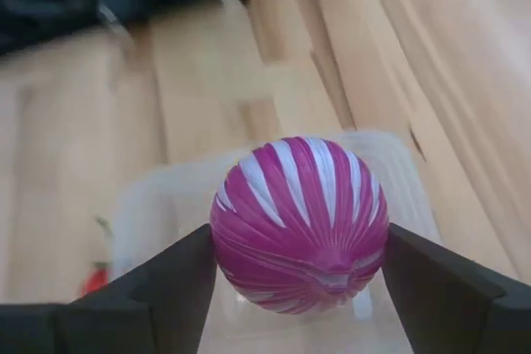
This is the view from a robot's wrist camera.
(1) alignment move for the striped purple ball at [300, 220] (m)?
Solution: left: 0.003 m, up: 0.016 m
